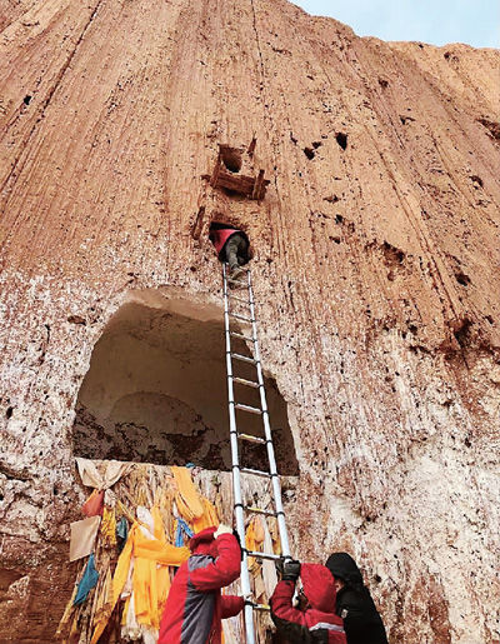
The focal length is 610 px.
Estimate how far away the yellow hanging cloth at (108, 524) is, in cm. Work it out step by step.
Opposite edges: (108, 508), (108, 546)
Real span ≈ 26.3 cm
Span in the image = 546 − 508 = 38 px
Depth = focal length × real span ÷ span in the image = 610 × 26.3 ÷ 38 = 422.2 cm
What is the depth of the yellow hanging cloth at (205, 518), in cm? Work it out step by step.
Opposite edges: (204, 497), (203, 530)
Real span ≈ 25.1 cm
Span in the image = √((204 − 203)² + (530 − 497)²) = 33 px
Depth = focal length × real span ÷ span in the image = 610 × 25.1 ÷ 33 = 464.0 cm
